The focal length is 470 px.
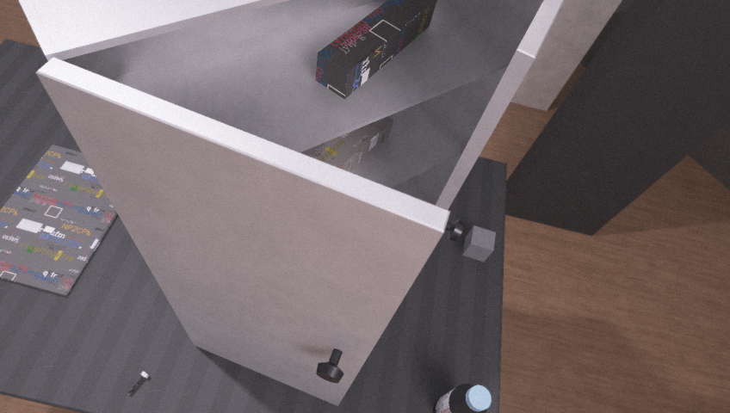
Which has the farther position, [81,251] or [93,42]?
[81,251]

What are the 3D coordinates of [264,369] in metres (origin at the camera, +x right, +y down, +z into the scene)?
(-0.143, 0.233, 0.670)

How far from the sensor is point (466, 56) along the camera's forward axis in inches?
23.43

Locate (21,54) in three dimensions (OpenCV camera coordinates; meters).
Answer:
(-0.703, -0.311, 0.959)

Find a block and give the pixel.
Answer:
[479,243]

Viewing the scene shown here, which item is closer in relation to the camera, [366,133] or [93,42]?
[93,42]

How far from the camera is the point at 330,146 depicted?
2.179 ft

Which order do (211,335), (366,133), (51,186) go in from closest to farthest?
(211,335) → (366,133) → (51,186)

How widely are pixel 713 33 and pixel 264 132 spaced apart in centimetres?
132.4

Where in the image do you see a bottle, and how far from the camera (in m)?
(464,400), 0.617 m

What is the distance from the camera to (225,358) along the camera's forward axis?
707 mm

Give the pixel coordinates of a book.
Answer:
(53, 223)

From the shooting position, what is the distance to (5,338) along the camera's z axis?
2.230 ft

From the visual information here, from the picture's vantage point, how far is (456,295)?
822 millimetres

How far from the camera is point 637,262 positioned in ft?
6.756

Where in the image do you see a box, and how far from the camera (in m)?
[372, 44], 0.518 m

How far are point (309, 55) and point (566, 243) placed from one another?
1808 millimetres

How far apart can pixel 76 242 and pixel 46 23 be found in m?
0.588

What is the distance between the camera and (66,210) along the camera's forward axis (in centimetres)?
78.7

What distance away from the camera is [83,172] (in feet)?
2.721

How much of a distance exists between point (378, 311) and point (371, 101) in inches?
10.40
